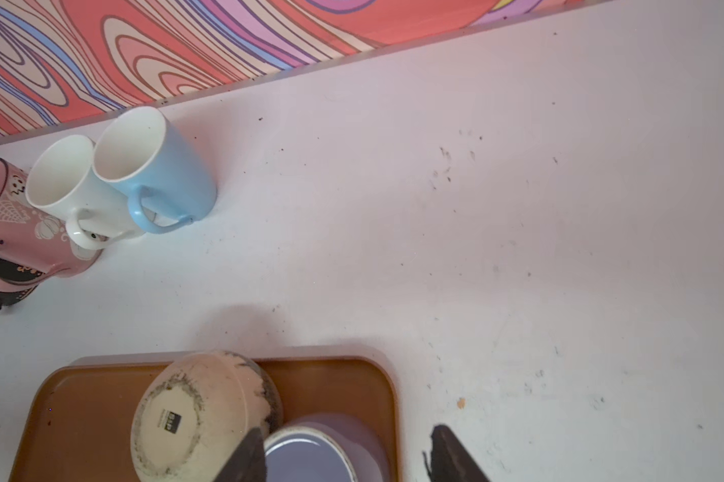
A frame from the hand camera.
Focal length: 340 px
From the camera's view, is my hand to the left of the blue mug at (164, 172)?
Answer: No.
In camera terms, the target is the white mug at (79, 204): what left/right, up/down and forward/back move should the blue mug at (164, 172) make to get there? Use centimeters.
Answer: 8.7 cm to the left, 2.8 cm down, 0.6 cm forward.
